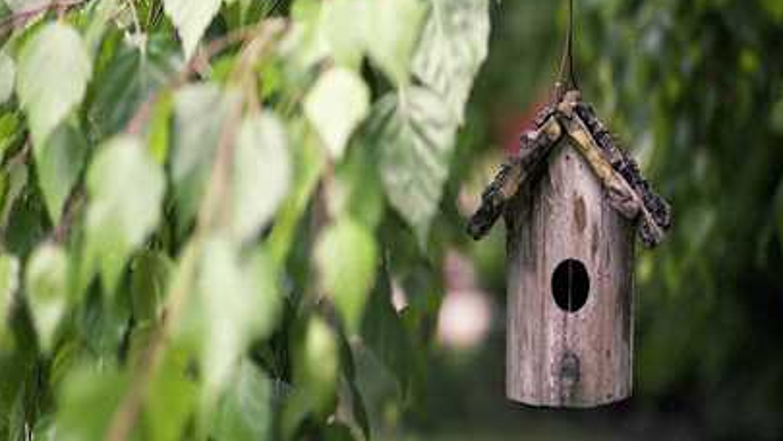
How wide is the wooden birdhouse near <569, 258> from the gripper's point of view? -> roughly 13 centimeters
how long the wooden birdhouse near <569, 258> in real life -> roughly 22 centimeters
